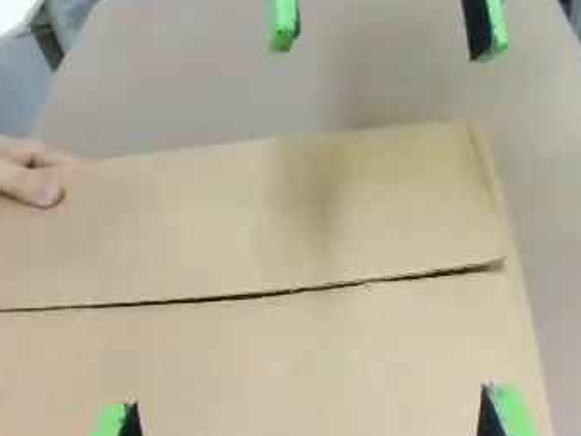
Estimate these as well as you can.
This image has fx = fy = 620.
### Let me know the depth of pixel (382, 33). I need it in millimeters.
640 millimeters

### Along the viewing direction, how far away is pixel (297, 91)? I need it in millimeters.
592 millimeters

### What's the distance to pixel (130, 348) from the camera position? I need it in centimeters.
31 centimeters

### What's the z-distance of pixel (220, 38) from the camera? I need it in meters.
0.68 meters

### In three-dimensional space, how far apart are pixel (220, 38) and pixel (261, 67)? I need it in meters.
0.08 meters

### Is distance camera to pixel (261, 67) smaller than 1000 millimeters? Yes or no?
yes

